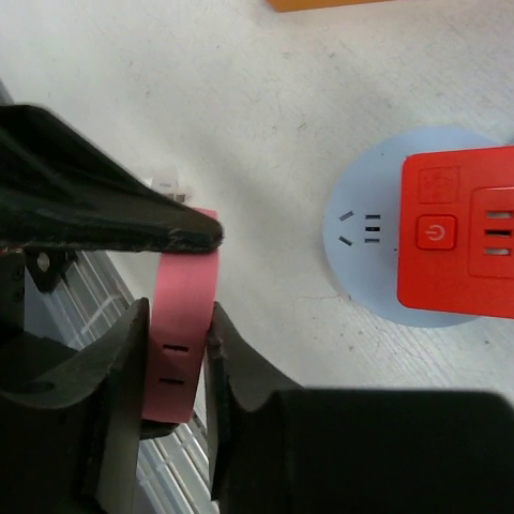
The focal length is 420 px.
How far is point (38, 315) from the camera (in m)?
0.48
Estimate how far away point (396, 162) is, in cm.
21.3
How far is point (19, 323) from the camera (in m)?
0.18
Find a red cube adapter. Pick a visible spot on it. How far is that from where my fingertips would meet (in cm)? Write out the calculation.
Where the fingertips would meet: at (178, 310), depth ~ 14.9 cm
Red cube adapter: at (468, 252), depth ~ 14.8 cm
Ahead = object depth - fingertip depth = 14.8 - 14.9 = -0.1 cm
Right of the fingertips ~ 10.3 cm
Down from the fingertips ~ -2.0 cm
Straight-line distance = sqrt(ahead**2 + right**2 + down**2) = sqrt((-0.1)**2 + 10.3**2 + (-2.0)**2) = 10.5 cm
